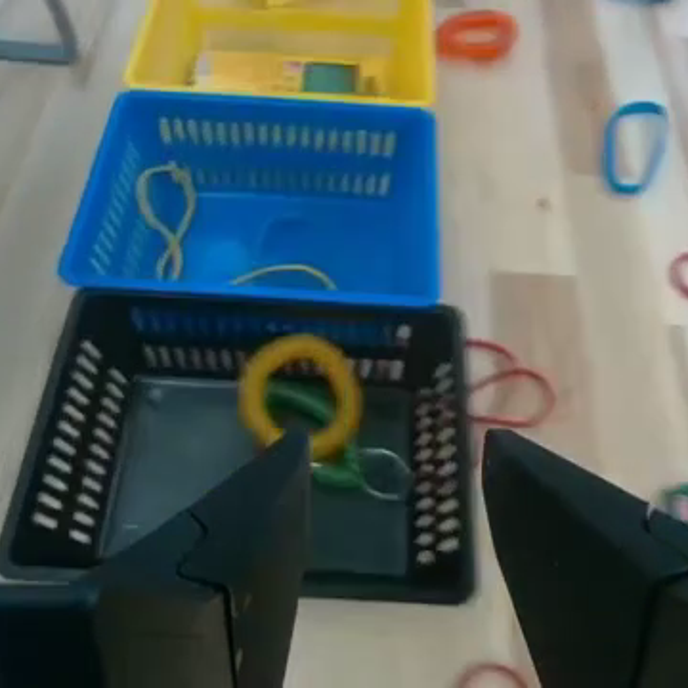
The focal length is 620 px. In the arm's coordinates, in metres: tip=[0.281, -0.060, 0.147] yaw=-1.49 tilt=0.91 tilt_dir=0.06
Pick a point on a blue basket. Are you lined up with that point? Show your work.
Blue basket: at (312, 171)
Spot straight below the gripper: (372, 582)
Gap right in the image ~ -0.027 m
Gap up in the image ~ 0.212 m
Image right, in the arm's axes = (cos(yaw), sin(yaw)) = (cos(-1.49), sin(-1.49)) = (0.081, -0.997)
Image up, in the arm's axes = (-sin(yaw), cos(yaw)) = (0.997, 0.081)
Move = gap right * image right + gap up * image up = -0.027 * (0.081, -0.997) + 0.212 * (0.997, 0.081) = (0.209, 0.044) m
Goal = tip + move = (0.281, -0.060) + (0.209, 0.044) = (0.490, -0.016) m
Distance to move = sqrt(0.209**2 + 0.044**2) = 0.214 m
Lined up (within 0.02 m)? 0.214 >= 0.02, so no
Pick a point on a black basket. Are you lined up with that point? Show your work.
Black basket: at (138, 438)
Spot straight below the gripper: (372, 582)
Gap right in the image ~ -0.100 m
Gap up in the image ~ 0.069 m
Image right, in the arm's axes = (cos(yaw), sin(yaw)) = (cos(-1.49), sin(-1.49)) = (0.081, -0.997)
Image up, in the arm's axes = (-sin(yaw), cos(yaw)) = (0.997, 0.081)
Move = gap right * image right + gap up * image up = -0.100 * (0.081, -0.997) + 0.069 * (0.997, 0.081) = (0.061, 0.105) m
Goal = tip + move = (0.281, -0.060) + (0.061, 0.105) = (0.342, 0.045) m
Distance to move = sqrt(0.061**2 + 0.105**2) = 0.121 m
Lined up (within 0.02 m)? 0.121 >= 0.02, so no
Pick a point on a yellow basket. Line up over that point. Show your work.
Yellow basket: at (257, 35)
Spot straight below the gripper: (372, 582)
Gap right in the image ~ -0.065 m
Gap up in the image ~ 0.327 m
Image right, in the arm's axes = (cos(yaw), sin(yaw)) = (cos(-1.49), sin(-1.49)) = (0.081, -0.997)
Image up, in the arm's axes = (-sin(yaw), cos(yaw)) = (0.997, 0.081)
Move = gap right * image right + gap up * image up = -0.065 * (0.081, -0.997) + 0.327 * (0.997, 0.081) = (0.321, 0.091) m
Goal = tip + move = (0.281, -0.060) + (0.321, 0.091) = (0.602, 0.031) m
Distance to move = sqrt(0.321**2 + 0.091**2) = 0.334 m
Lined up already (within 0.02 m)? 0.334 >= 0.02, so no
